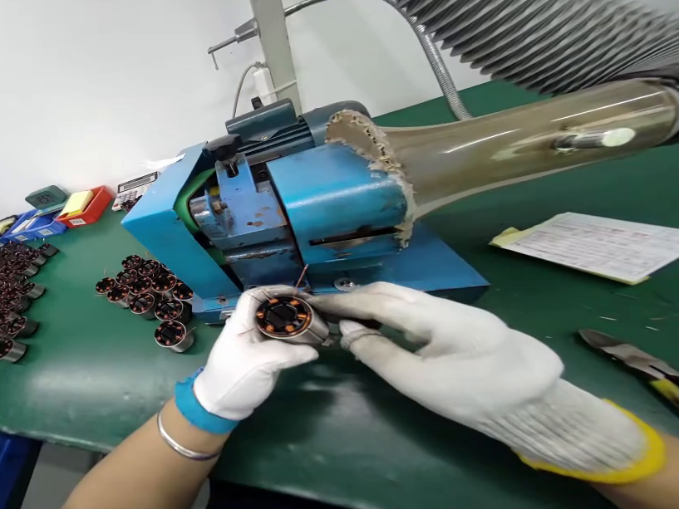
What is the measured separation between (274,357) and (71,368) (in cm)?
37.0

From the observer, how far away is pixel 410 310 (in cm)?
21.2

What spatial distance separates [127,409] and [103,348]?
0.13 metres

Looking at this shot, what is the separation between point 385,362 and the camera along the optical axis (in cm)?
21.1

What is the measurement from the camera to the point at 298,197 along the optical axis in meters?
0.23

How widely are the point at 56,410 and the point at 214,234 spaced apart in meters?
0.40

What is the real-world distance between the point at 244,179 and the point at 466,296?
24.6 centimetres

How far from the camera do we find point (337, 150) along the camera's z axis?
293mm

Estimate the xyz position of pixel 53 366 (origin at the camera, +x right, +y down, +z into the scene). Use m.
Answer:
(-0.403, 0.254, 0.274)

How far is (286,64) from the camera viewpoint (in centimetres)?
51.8

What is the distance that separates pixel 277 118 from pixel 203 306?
0.36 meters

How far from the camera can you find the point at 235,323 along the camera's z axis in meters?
0.21

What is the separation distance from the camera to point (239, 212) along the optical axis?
0.25 m

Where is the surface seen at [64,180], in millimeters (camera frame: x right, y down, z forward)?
(-822, -346, 581)

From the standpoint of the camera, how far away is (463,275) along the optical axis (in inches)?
13.57

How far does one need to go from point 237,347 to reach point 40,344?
0.45 meters

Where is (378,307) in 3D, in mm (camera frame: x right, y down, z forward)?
(21, 44, 213)

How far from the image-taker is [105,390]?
0.866 ft
